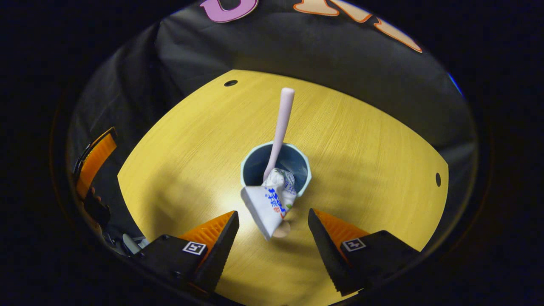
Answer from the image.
Measured from the camera, the yellow table at pixel (361, 140) is 12.4 inches away.
Looking through the camera, the spot at (340, 85) is about 14.7 inches away.
The estimated depth of the spot at (355, 182) from the camera is 10.1 inches.
The camera sees the spot at (271, 131) at a depth of 13.2 inches.
The camera sees the spot at (177, 132) at a depth of 14.0 inches.
Along the camera's viewing axis, the spot at (237, 199) is 9.9 inches out.
In this image, the depth of the spot at (375, 139) is roughly 12.4 inches.
Seen from the camera, the spot at (239, 83) lies at a depth of 18.5 inches.
